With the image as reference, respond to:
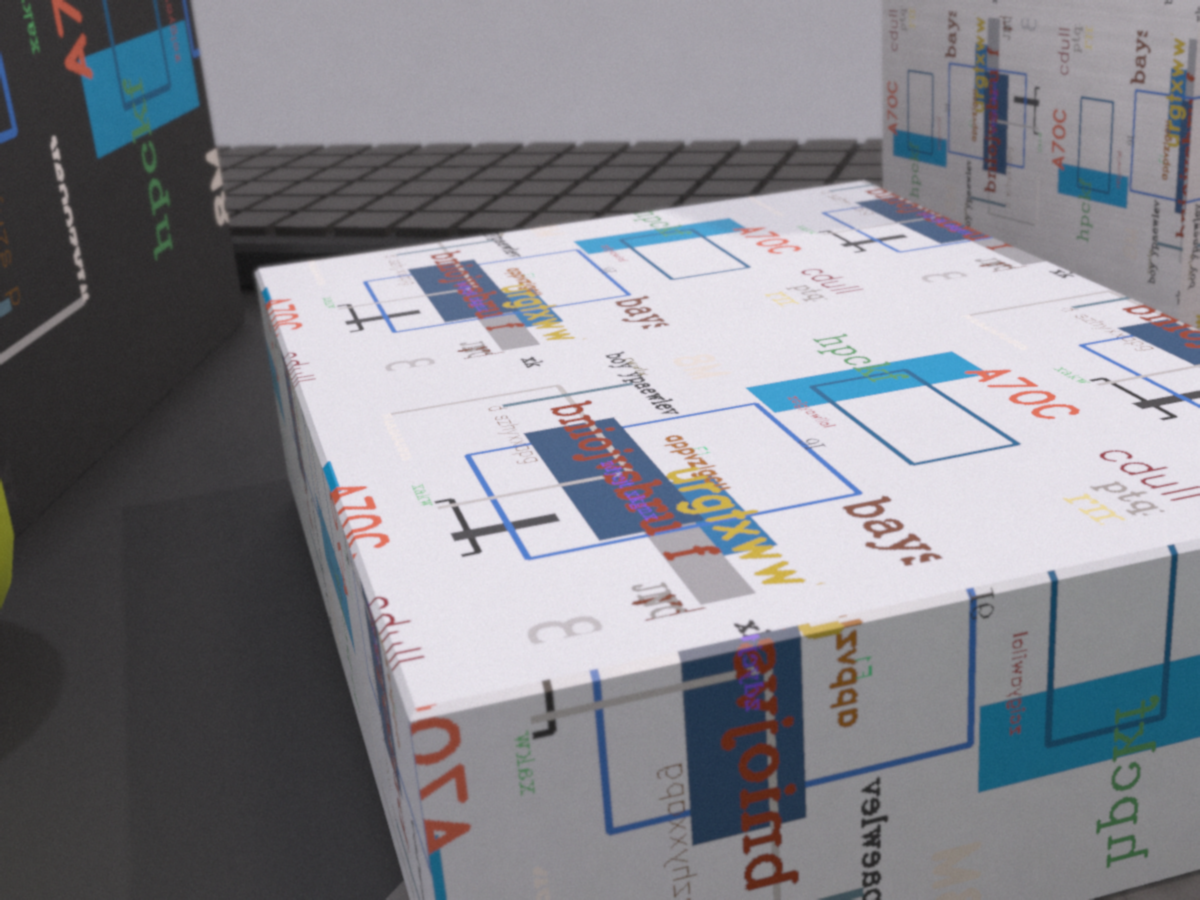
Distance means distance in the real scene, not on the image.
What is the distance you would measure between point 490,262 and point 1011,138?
0.119m

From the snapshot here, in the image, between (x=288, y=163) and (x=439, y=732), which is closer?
(x=439, y=732)

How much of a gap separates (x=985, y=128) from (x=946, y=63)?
18 mm

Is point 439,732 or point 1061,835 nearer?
point 439,732

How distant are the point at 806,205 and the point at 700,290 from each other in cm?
5.7

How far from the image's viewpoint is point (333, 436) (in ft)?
0.685

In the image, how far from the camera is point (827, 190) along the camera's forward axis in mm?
316

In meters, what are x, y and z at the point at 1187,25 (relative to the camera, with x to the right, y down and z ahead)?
(0.106, -0.077, 0.281)

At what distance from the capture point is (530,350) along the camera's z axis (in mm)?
236

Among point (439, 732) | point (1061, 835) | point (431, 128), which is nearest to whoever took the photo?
point (439, 732)

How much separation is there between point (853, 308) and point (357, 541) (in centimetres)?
9.9

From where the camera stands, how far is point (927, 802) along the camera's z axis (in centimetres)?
16.4

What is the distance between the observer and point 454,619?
0.159 metres

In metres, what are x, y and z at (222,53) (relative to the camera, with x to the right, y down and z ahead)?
(-0.203, -0.213, 0.838)

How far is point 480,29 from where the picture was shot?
78.9cm

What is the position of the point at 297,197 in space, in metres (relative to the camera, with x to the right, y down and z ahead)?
(-0.093, -0.078, 0.479)

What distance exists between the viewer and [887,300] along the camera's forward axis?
24.6 centimetres

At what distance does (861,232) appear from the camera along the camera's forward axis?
0.284 metres

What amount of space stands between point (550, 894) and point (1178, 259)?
7.86 inches

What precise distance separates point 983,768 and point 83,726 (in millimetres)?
136

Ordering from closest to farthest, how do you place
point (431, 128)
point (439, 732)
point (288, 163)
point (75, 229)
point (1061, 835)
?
point (439, 732) < point (1061, 835) < point (75, 229) < point (288, 163) < point (431, 128)

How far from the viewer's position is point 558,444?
0.200 metres
